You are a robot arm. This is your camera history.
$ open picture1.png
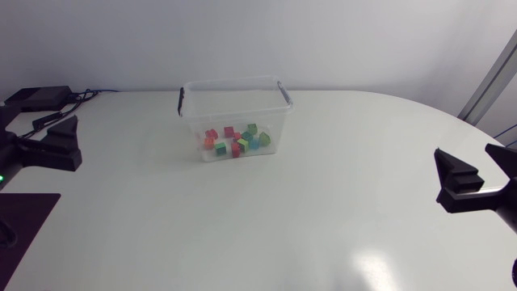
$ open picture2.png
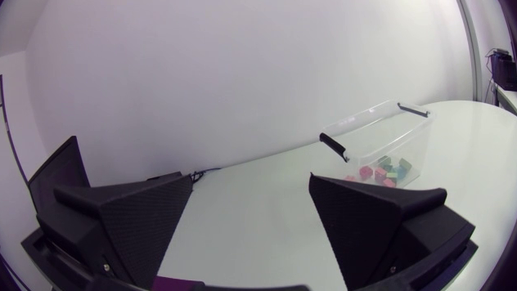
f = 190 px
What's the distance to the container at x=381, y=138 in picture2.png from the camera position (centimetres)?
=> About 46.3 centimetres from the camera.
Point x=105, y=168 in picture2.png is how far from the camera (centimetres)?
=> It's 90.5 centimetres away.
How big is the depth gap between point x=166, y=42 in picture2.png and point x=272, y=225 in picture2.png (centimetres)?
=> That's about 17.1 centimetres.
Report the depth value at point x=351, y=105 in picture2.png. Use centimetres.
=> Looks like 71.4 centimetres.
